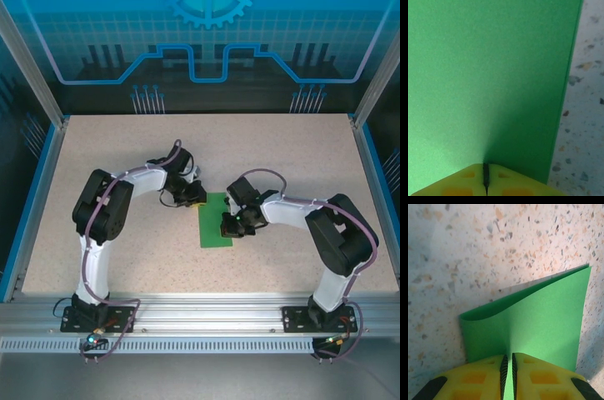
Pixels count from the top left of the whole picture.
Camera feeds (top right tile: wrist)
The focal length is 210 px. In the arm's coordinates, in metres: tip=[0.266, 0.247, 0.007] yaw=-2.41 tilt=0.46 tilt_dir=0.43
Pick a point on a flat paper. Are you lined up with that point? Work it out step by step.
Flat paper: at (463, 66)
Spot straight below the gripper: (488, 174)
Offset right in the image ≈ -0.010 m
Offset up in the image ≈ 0.049 m
Image right, in the arm's axes = (cos(yaw), sin(yaw)) = (cos(-2.41), sin(-2.41)) = (-0.744, -0.668)
Image up, in the arm's axes = (-sin(yaw), cos(yaw)) = (0.668, -0.744)
Move = offset right * image right + offset up * image up = -0.010 * (-0.744, -0.668) + 0.049 * (0.668, -0.744) = (0.040, -0.030) m
Target = tip + move = (0.266, 0.247) + (0.040, -0.030) = (0.306, 0.217) m
Length of the move = sqrt(0.040^2 + (-0.030)^2) = 0.050 m
Lined up (within 0.02 m)? 0.050 >= 0.02, so no
